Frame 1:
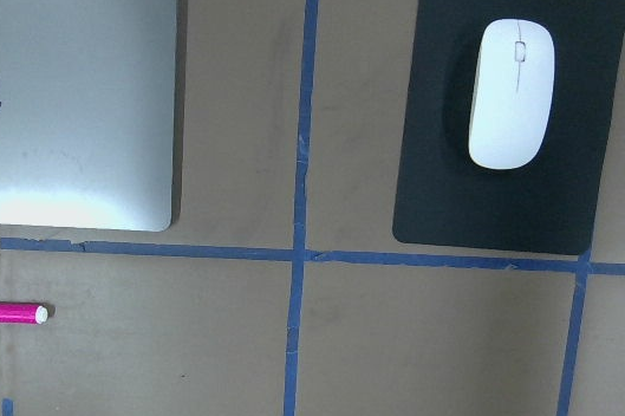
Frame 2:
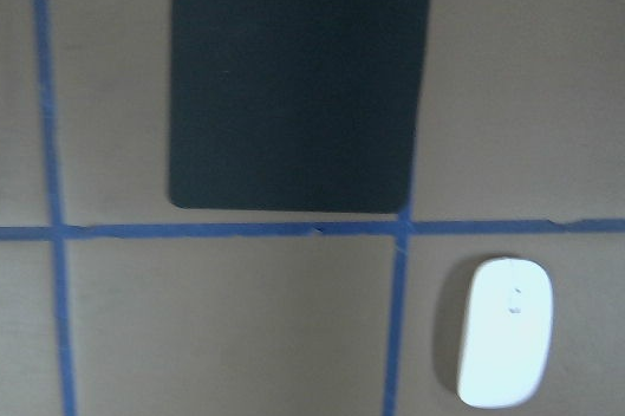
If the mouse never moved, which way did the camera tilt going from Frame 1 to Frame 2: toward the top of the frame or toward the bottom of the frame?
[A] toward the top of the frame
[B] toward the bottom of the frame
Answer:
[A] toward the top of the frame
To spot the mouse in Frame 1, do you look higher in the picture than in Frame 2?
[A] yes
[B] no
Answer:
[A] yes
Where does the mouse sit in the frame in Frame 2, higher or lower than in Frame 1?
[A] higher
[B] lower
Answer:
[B] lower
